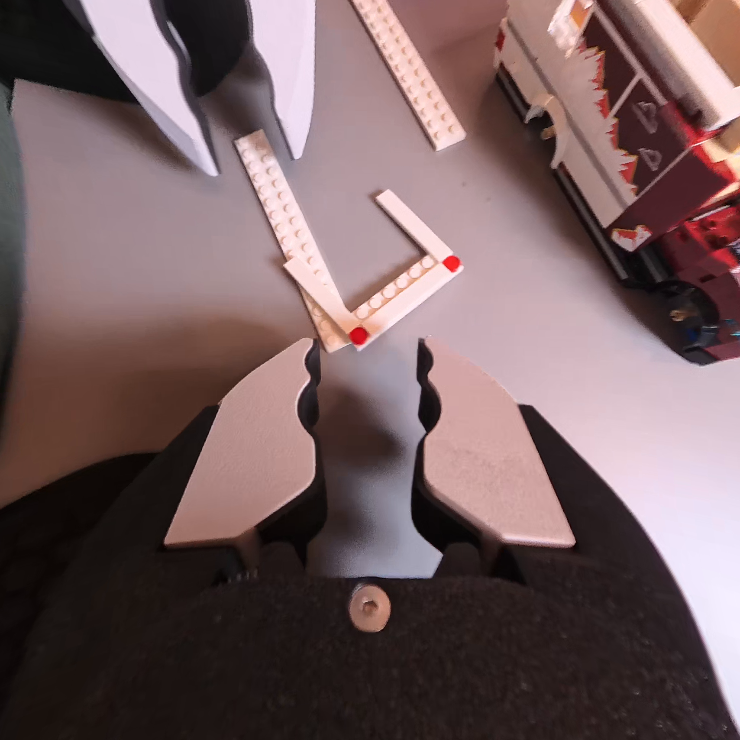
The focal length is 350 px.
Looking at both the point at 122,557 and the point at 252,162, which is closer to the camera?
the point at 122,557

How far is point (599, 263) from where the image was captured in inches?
6.52

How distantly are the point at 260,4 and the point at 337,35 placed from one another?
0.096 meters

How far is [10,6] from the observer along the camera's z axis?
0.189 m

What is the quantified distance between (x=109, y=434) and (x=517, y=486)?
18.2cm

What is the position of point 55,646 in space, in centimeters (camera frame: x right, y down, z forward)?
(-4.4, 3.9, 5.0)

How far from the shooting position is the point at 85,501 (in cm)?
14.5

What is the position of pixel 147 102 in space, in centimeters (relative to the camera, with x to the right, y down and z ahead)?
(-8.9, -10.7, 13.8)

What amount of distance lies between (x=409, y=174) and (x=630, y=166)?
9.5 centimetres

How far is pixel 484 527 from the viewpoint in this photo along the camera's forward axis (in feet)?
0.212

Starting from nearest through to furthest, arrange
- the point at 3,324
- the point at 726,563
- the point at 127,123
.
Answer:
the point at 726,563, the point at 3,324, the point at 127,123

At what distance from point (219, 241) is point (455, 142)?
0.440 ft

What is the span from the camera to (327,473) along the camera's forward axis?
15.8 cm

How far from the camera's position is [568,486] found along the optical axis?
0.072 meters

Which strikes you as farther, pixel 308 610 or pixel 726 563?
pixel 726 563

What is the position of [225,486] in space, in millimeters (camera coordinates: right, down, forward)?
(-30, 24, 72)

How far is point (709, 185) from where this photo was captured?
0.113 m

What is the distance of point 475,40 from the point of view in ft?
0.622

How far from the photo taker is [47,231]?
18.8cm

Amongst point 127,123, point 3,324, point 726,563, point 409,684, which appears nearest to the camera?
point 409,684

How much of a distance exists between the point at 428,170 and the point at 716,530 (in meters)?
0.206

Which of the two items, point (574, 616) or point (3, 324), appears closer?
point (574, 616)

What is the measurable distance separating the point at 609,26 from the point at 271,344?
17.7cm
